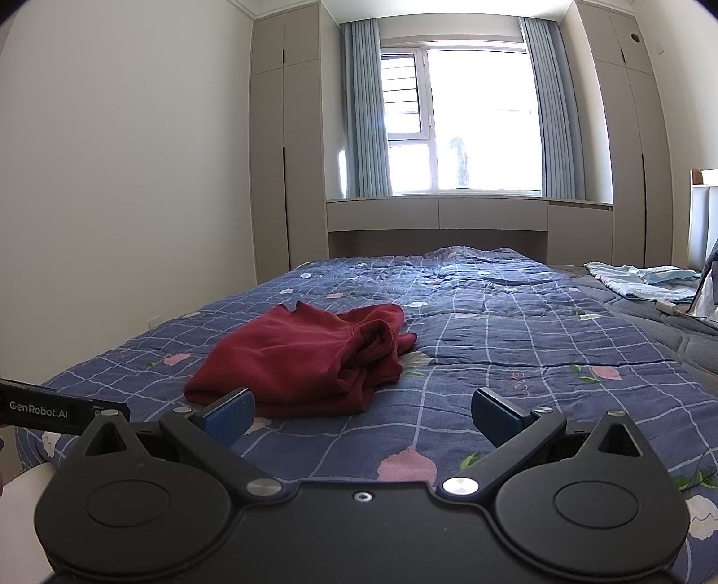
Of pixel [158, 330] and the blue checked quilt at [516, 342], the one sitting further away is pixel [158, 330].
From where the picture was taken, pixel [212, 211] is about 178 cm away.
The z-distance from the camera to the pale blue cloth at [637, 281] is 88 cm.
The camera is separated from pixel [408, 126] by 239 cm.
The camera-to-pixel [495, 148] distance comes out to 220 cm.
